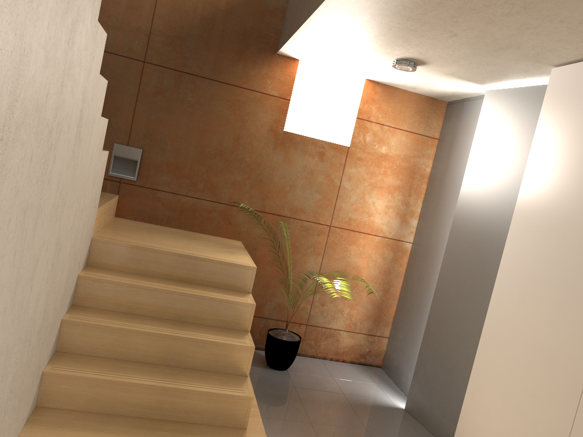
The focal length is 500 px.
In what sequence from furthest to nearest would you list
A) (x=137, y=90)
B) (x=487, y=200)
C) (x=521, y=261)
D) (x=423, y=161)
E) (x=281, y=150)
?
(x=423, y=161) > (x=281, y=150) > (x=137, y=90) > (x=487, y=200) > (x=521, y=261)

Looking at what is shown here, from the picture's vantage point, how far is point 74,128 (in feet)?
6.68

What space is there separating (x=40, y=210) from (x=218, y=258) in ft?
5.45

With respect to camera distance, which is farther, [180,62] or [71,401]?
[180,62]

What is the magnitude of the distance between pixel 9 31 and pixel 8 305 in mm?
889

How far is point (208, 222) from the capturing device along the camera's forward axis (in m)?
4.24

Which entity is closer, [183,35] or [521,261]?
[521,261]

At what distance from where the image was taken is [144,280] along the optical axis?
10.1 feet

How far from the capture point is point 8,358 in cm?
177

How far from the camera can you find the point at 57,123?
69.7 inches

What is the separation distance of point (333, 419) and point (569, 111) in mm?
2429

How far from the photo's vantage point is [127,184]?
4.07 m

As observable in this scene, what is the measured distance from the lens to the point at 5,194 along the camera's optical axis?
4.56 ft

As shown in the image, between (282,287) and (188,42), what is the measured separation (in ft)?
7.18

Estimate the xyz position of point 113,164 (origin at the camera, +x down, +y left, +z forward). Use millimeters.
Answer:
(-431, 1431, 4049)

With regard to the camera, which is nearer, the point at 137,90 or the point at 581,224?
the point at 581,224

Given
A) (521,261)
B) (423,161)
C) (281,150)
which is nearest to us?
(521,261)

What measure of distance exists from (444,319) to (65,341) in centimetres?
254

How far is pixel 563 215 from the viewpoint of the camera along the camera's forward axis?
261 centimetres

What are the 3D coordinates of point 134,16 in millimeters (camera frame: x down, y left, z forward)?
(-1568, 1223, 3923)

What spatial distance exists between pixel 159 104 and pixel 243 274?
1.64 meters

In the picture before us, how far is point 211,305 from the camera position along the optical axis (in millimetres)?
3065

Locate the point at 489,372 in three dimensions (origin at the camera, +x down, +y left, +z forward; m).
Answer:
(0.89, -1.15, 2.92)
